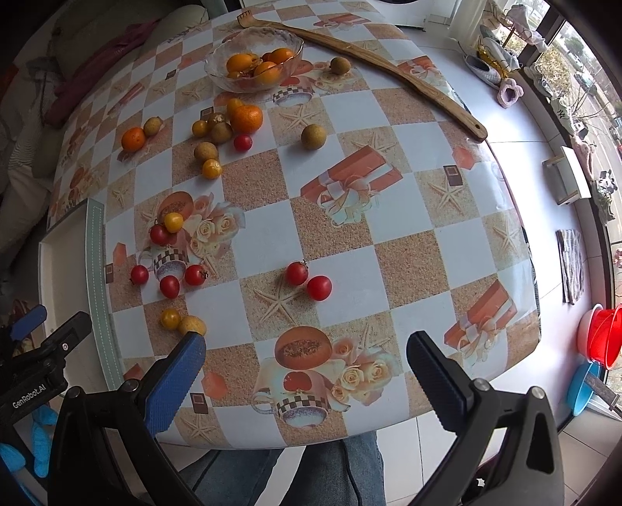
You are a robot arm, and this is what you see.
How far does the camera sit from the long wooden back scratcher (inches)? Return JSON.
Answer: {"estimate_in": 8.4}
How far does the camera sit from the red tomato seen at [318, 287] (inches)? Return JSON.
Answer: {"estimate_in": 8.0}
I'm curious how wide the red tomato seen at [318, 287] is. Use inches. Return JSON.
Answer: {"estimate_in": 0.8}
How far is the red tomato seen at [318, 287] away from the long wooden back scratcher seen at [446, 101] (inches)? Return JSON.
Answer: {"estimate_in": 11.2}
